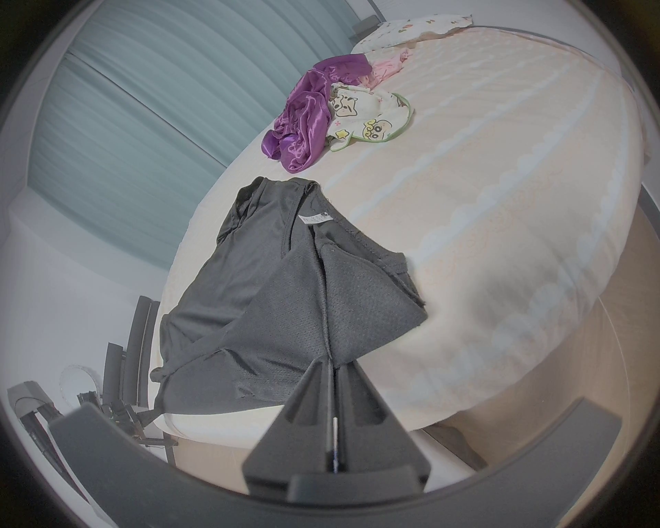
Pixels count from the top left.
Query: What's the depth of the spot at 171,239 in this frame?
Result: Roughly 1.614 m
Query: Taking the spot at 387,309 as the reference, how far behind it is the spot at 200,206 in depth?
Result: Roughly 0.931 m
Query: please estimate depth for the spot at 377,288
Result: Roughly 0.106 m
